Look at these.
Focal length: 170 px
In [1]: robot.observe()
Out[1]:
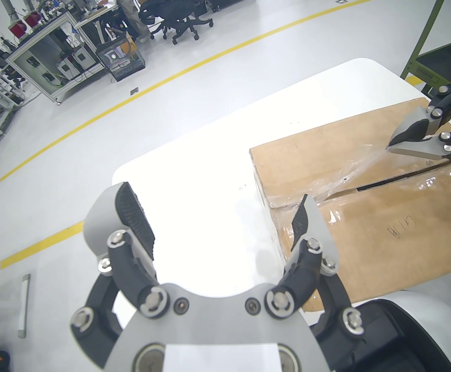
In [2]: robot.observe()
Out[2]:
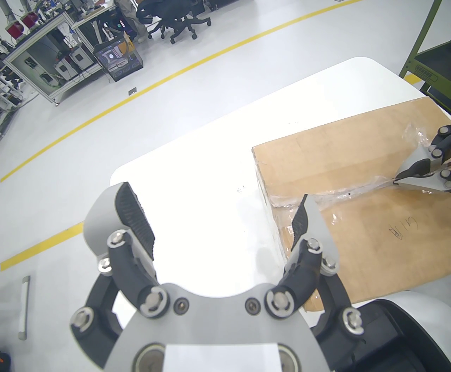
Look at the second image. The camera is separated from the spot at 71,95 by 260.7 cm.
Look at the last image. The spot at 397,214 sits 19.3 cm from the camera.
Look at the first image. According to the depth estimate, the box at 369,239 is 19.2 cm from the camera.
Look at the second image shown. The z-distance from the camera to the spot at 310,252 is 8.2 cm.
